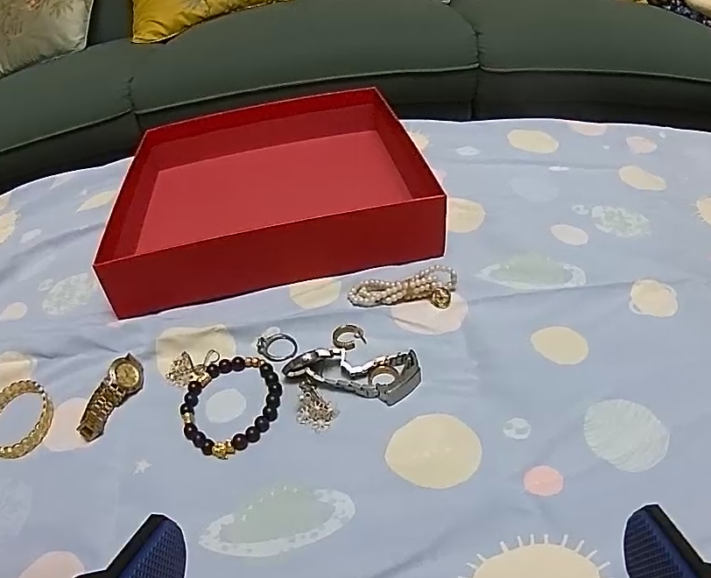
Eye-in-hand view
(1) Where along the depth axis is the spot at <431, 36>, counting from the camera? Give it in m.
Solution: 0.990 m
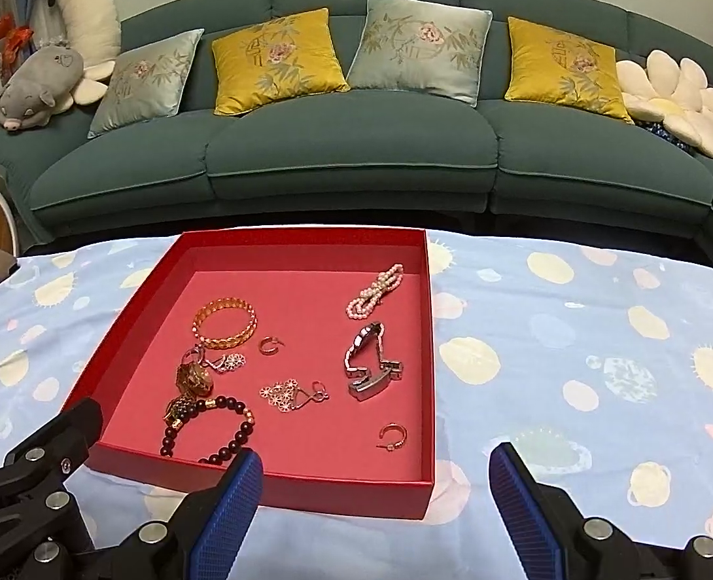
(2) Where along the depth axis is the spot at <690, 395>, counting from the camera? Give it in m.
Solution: 0.242 m
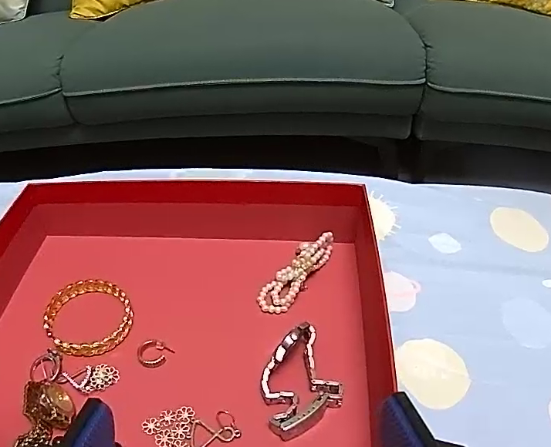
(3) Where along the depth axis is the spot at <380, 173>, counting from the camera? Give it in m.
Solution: 1.119 m
